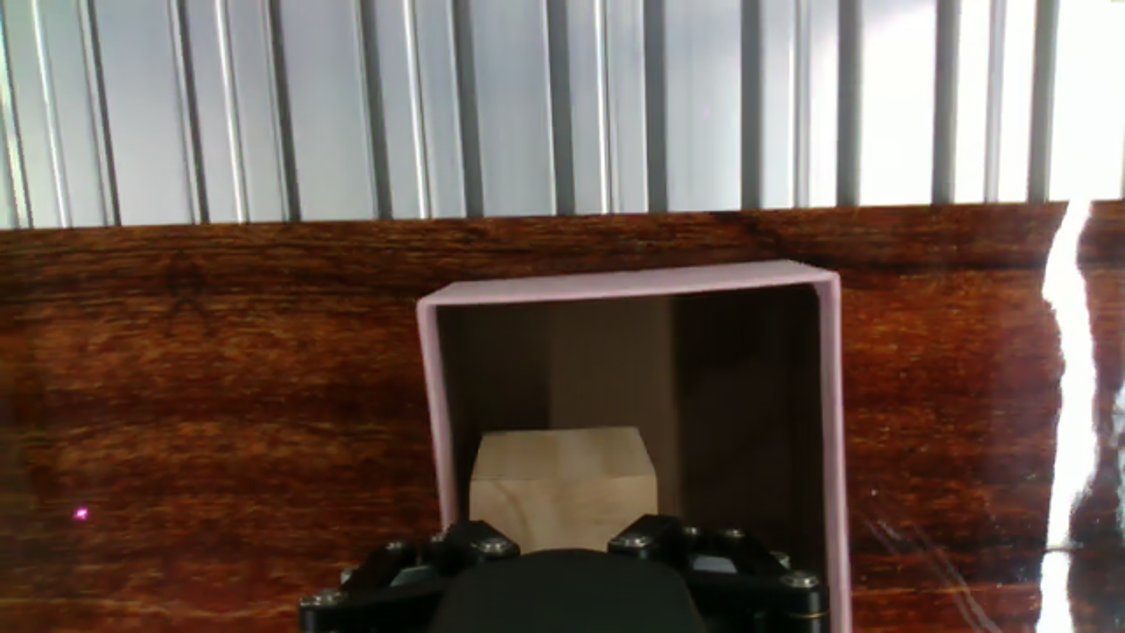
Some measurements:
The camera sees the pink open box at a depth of 13.9in.
